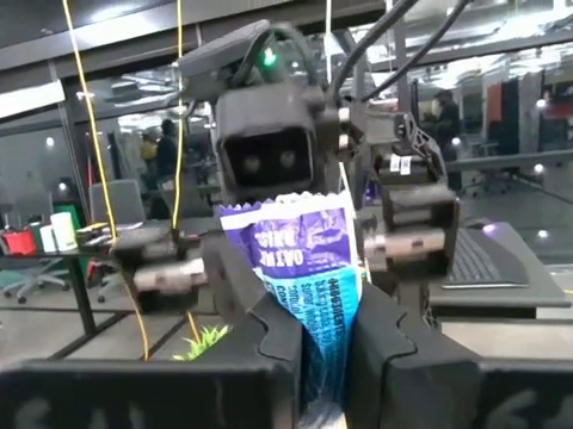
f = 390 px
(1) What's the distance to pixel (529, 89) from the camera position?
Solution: 11.1 ft
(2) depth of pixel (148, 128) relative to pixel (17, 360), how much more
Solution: 3.4 ft
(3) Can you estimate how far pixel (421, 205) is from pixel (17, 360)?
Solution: 11.4 ft
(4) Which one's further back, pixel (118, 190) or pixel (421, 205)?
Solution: pixel (118, 190)
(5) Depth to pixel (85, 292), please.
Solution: 9.8 ft
